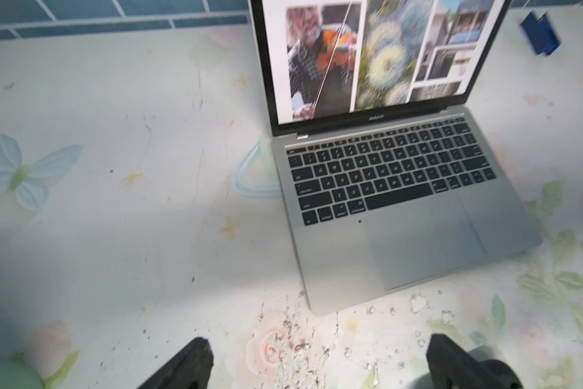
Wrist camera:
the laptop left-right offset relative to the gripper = right 109 mm
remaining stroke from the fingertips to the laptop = 199 mm
